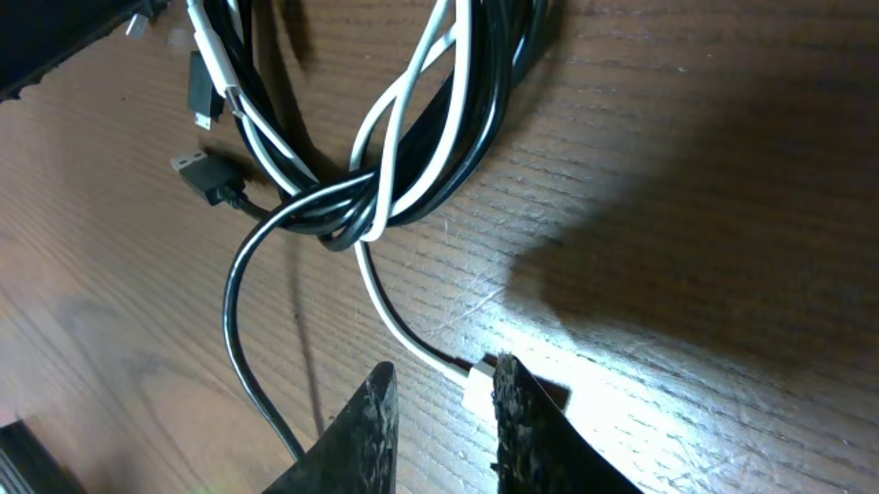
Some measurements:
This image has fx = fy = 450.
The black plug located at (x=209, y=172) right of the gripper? no
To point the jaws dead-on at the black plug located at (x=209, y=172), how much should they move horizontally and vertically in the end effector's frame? left 8.2 cm, then up 2.9 cm
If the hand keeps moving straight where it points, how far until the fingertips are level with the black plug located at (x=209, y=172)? roughly 8.4 cm
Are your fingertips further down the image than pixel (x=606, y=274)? yes
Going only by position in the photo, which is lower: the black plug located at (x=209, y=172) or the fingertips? the fingertips
